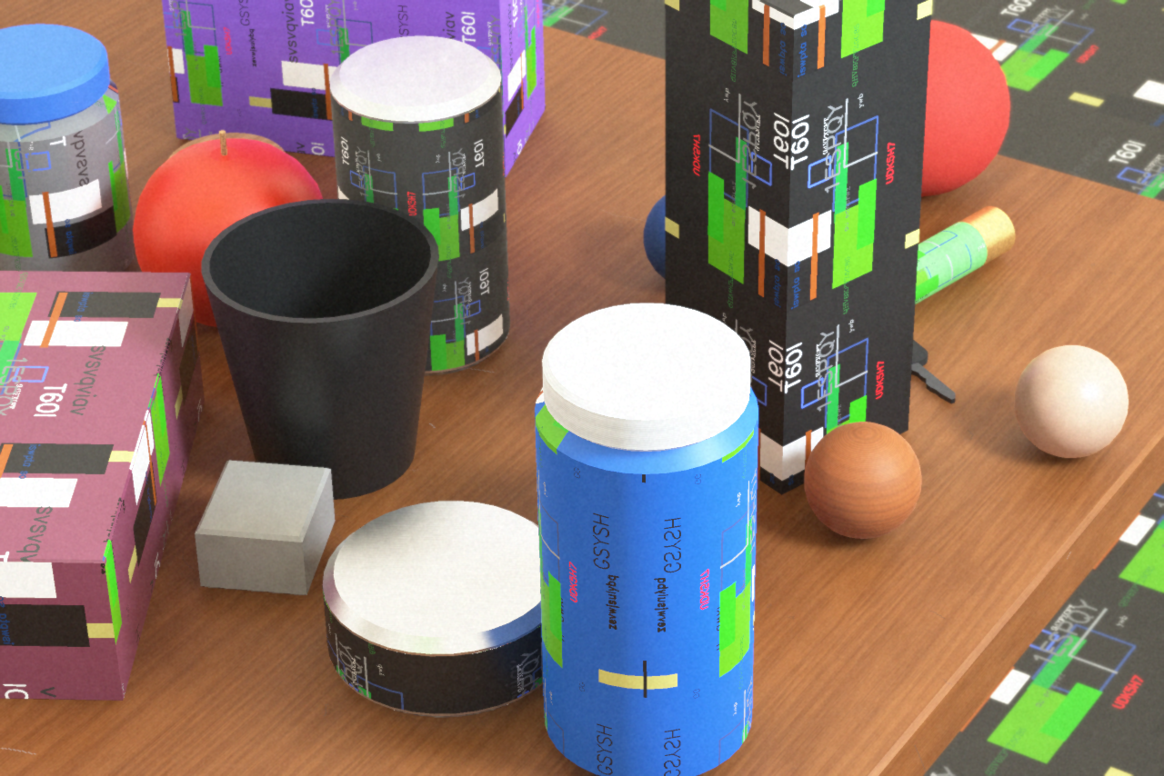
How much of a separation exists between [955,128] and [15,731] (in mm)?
482

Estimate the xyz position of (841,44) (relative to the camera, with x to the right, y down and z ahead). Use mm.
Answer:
(89, -118, 1007)

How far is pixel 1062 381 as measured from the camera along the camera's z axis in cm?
108.9

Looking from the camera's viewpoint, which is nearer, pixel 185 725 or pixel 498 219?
pixel 185 725

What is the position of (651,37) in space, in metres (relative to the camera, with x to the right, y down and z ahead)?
(0.079, -0.397, 3.308)

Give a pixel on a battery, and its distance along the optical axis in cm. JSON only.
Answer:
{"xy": [962, 250], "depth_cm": 120.8}

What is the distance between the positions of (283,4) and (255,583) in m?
0.330

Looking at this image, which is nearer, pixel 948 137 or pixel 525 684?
pixel 525 684

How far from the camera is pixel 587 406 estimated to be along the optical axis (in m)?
0.884

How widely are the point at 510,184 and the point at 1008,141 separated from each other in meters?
1.874

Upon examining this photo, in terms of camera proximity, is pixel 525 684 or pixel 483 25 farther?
pixel 483 25

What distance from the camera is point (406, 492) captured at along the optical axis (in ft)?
3.619

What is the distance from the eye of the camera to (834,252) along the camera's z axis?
41.47 inches

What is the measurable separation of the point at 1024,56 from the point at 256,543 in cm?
233.6

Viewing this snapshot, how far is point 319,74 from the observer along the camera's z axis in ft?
4.245

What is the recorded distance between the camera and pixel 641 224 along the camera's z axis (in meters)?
1.263

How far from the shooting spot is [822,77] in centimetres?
100.8

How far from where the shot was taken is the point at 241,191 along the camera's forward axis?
115.7 cm
